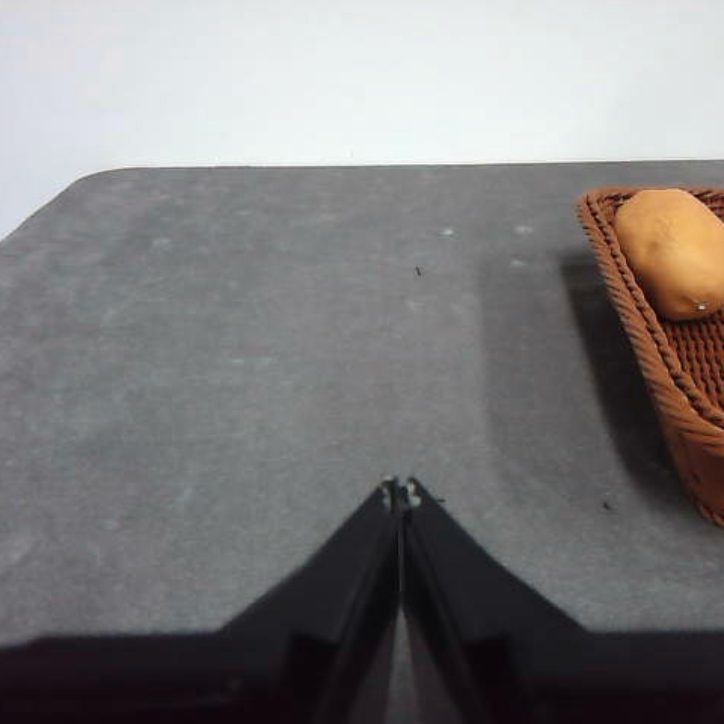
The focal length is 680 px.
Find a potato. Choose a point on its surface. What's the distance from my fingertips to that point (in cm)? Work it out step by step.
Where the fingertips would meet: at (400, 501), depth ≈ 13.3 cm
Potato: at (676, 245), depth ≈ 38.3 cm
Forward = object depth − fingertip depth = 38.3 − 13.3 = 25.0 cm
Right of the fingertips ≈ 15.4 cm
Down from the fingertips ≈ -9.3 cm
Distance = √(forward² + right² + down²) = √(25.0² + 15.4² + (-9.3)²) = 30.8 cm
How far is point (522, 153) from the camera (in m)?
0.726
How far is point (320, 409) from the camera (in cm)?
35.8
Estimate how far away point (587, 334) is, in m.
0.423
